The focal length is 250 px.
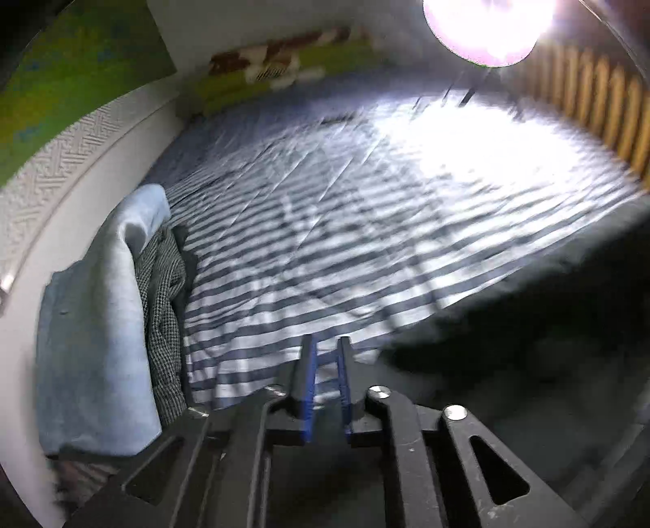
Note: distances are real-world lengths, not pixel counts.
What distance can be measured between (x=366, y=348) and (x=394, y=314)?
39 millimetres

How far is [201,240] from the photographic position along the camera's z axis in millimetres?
352

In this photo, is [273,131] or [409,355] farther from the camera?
[273,131]

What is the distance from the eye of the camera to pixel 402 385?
178mm

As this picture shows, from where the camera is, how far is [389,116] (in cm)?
43.9

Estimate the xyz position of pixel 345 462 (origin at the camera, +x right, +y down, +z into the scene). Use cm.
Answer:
(1.4, 14.4, 15.2)

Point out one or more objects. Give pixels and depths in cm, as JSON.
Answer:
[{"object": "checked grey cloth", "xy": [162, 293], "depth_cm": 17.9}]

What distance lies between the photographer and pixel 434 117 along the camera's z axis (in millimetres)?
407

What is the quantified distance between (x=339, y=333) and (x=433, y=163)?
0.28 metres

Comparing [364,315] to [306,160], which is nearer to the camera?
[364,315]

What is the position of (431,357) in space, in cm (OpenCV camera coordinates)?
(8.4, 6.6, 18.2)

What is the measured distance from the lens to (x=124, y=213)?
171mm

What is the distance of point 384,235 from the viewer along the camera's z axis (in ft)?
0.87

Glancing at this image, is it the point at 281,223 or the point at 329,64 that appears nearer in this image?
the point at 281,223

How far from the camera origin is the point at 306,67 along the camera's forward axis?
2.639 feet

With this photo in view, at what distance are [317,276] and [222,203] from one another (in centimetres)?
25.4

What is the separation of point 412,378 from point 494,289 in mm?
110

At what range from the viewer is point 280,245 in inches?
11.68
